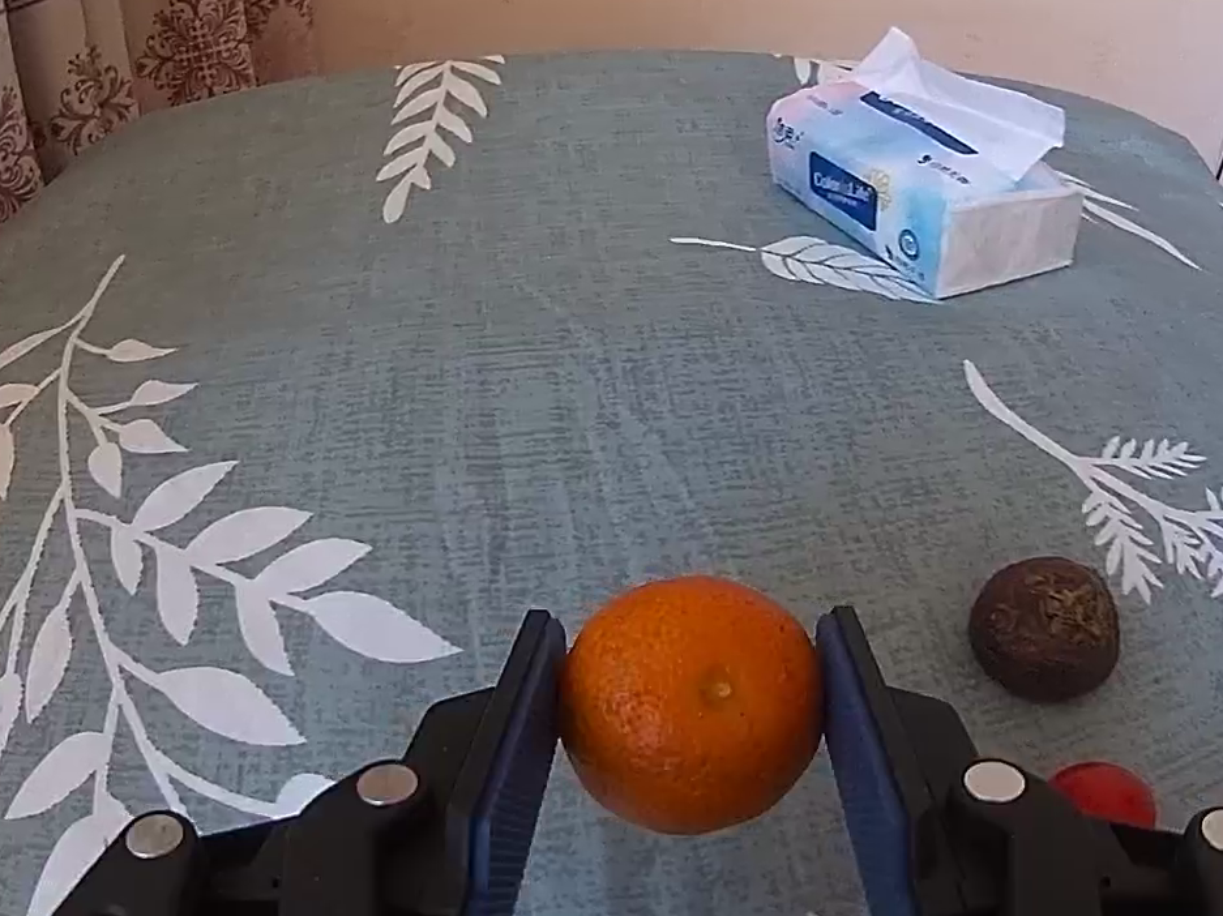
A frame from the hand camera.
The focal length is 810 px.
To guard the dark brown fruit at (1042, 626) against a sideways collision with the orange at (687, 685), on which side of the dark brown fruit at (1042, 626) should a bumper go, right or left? Left.
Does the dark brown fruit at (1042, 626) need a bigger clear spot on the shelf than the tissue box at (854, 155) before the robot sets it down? No.
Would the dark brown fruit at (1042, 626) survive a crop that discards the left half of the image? Yes.
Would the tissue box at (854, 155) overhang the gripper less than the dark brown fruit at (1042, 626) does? No.
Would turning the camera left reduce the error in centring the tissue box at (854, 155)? No.
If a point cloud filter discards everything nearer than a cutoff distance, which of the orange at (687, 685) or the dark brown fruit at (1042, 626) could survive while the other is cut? The dark brown fruit.
